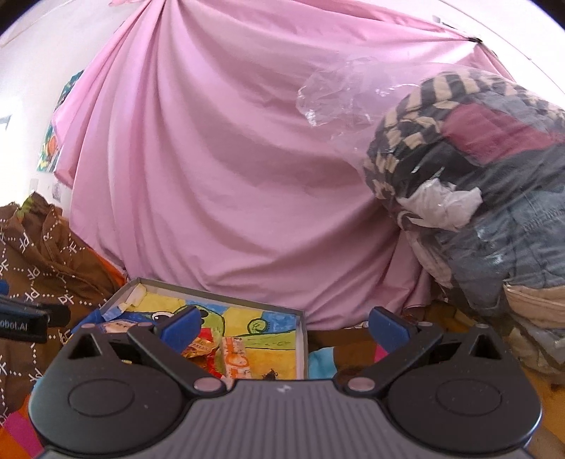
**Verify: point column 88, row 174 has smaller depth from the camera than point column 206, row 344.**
no

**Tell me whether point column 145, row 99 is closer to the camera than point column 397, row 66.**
no

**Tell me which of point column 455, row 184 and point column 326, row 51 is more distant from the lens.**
Point column 326, row 51, by depth.

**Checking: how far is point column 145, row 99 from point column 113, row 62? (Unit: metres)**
approx 0.208 metres

